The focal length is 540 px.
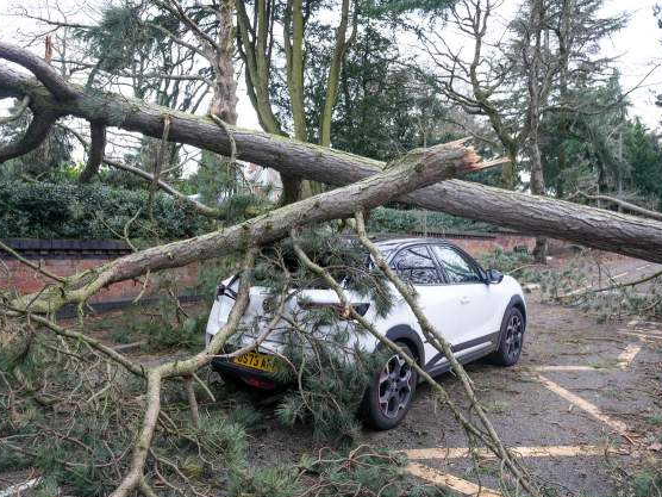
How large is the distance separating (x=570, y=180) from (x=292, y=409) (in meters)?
20.8

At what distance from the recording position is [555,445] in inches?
157

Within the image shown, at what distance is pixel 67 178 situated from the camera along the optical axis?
416 inches

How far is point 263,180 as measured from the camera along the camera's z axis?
6.14m

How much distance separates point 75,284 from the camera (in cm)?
377

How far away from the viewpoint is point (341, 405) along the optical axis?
141 inches

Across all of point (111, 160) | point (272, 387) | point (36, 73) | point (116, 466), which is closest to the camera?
point (116, 466)

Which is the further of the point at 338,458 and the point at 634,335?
the point at 634,335

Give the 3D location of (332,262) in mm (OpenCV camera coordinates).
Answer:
(13, 109, 4102)

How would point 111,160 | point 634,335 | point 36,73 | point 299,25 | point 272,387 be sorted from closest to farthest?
point 272,387 → point 36,73 → point 111,160 → point 634,335 → point 299,25

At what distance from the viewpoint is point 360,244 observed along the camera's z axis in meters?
4.15

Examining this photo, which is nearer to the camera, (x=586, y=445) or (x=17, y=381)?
(x=17, y=381)

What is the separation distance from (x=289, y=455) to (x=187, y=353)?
293 centimetres

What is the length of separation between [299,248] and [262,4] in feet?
36.6

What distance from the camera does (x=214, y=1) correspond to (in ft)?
40.0

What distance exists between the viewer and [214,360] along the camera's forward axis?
4.06m

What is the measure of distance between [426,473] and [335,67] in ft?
41.0

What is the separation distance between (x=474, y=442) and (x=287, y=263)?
2.01 meters

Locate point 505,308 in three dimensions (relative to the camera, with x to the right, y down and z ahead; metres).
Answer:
(1.89, 0.65, 5.82)

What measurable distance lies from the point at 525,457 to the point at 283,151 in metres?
3.71

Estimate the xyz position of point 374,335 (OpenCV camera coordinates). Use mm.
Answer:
(283, 568, 3503)

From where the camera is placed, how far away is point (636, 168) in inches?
1179
